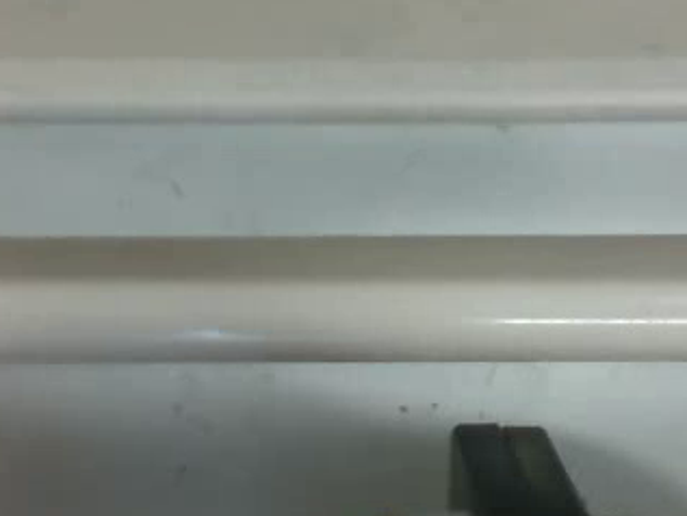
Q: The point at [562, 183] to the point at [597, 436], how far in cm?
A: 6.2 centimetres.
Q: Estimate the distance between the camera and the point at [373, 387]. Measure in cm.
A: 31.5 centimetres.
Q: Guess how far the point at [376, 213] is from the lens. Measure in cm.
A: 31.2 centimetres.
